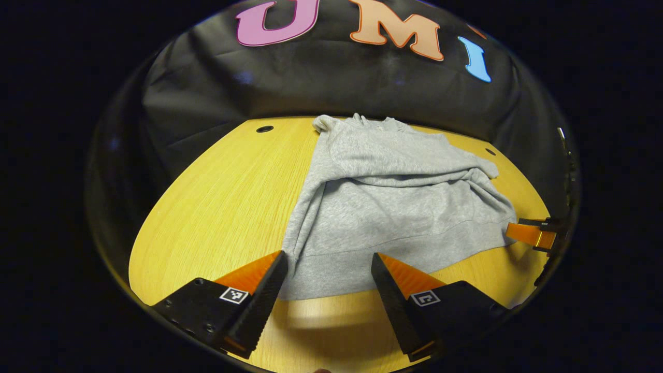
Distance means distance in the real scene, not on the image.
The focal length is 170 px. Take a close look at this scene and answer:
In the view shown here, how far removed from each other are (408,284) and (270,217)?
0.175 meters

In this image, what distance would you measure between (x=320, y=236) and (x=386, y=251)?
73 millimetres

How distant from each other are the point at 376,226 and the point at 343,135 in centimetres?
18.1

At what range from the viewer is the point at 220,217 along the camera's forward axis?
0.191 metres

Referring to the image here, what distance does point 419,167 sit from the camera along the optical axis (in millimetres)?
234

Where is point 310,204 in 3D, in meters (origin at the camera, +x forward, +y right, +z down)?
(0.191, -0.024, 0.019)

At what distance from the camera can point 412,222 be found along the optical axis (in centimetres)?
18.3

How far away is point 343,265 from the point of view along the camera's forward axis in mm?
146

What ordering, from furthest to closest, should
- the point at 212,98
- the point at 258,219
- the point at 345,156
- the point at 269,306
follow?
the point at 212,98
the point at 345,156
the point at 258,219
the point at 269,306

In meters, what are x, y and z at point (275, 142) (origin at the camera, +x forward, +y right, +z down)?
(0.356, -0.128, -0.125)

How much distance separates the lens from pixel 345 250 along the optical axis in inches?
6.26

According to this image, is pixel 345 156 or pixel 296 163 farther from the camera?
pixel 296 163

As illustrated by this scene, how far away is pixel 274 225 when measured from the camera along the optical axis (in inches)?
7.51

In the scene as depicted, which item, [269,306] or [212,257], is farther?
[212,257]

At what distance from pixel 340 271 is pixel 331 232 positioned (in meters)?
0.050

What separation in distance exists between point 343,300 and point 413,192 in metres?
0.189

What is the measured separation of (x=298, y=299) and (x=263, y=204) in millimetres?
146

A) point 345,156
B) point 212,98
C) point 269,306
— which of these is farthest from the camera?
point 212,98

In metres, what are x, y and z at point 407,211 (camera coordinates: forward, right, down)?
(0.198, 0.100, 0.031)

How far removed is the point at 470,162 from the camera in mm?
258

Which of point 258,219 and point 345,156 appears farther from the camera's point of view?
point 345,156

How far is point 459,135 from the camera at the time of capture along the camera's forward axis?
475 mm

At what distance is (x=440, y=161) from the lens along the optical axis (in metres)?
0.260
